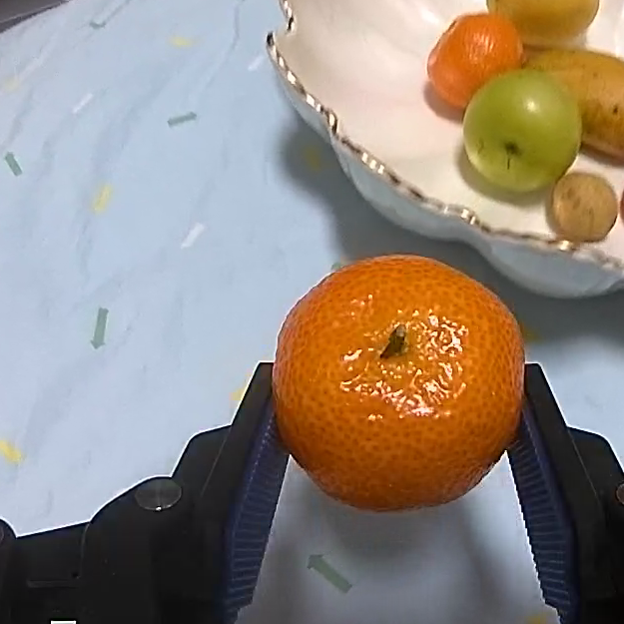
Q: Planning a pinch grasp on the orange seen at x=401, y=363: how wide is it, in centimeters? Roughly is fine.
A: 4cm
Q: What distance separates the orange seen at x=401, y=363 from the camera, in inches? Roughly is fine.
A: 4in
